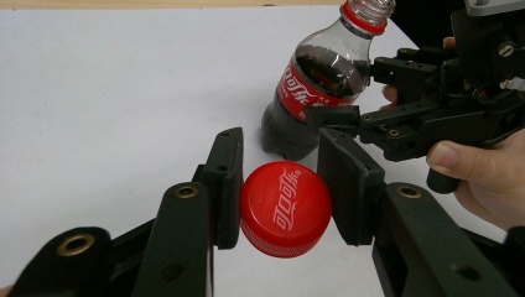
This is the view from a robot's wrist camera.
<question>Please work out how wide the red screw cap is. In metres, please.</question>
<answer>Approximately 0.030 m</answer>
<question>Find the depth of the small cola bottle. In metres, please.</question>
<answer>Approximately 0.201 m</answer>
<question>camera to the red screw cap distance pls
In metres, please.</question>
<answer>Approximately 0.084 m</answer>
